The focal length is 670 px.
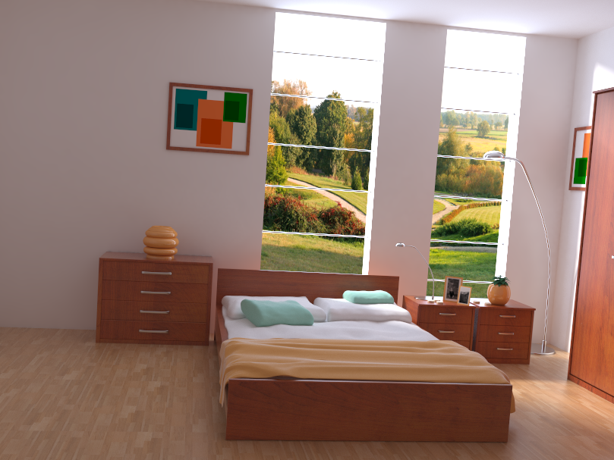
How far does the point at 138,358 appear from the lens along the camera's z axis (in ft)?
14.8

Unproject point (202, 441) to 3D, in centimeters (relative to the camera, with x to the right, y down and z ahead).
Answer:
(-49, 100, 316)

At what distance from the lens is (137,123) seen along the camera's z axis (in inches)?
203

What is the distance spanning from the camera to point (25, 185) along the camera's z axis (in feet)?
16.6

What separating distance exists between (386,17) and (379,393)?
10.6 ft

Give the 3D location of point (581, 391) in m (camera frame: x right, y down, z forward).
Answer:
(1.80, 1.06, 4.46)

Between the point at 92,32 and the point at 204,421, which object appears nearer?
the point at 204,421

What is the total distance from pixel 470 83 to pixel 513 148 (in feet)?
6.49

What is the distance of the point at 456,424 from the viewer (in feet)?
11.1

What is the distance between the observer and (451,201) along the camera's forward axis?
7.58m

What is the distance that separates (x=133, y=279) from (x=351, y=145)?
3478 millimetres

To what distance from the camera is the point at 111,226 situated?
5.18 m

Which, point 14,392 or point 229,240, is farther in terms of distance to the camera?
point 229,240

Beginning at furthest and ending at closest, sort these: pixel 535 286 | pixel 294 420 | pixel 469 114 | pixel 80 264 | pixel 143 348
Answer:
pixel 469 114 → pixel 535 286 → pixel 80 264 → pixel 143 348 → pixel 294 420

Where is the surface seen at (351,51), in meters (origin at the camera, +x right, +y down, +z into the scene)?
(0.49, -1.97, 7.47)

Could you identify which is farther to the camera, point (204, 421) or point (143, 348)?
point (143, 348)

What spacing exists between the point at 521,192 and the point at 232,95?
253cm

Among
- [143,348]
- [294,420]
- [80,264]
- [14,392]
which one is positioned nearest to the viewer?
[294,420]

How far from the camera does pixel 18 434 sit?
10.1 feet

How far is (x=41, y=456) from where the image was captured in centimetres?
286

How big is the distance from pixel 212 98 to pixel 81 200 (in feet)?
4.21

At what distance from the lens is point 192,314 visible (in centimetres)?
493

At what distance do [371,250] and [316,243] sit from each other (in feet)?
6.88
